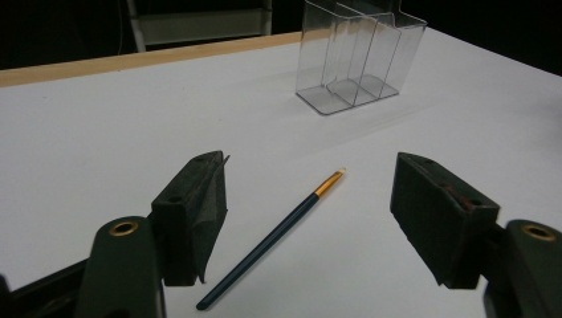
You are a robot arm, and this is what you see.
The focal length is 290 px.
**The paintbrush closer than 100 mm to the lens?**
Nope.

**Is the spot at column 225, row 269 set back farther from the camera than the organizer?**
Nope.

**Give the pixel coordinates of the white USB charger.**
I'd need a view that shows the white USB charger, and this one doesn't.

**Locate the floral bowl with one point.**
I don't see the floral bowl anywhere in the frame.

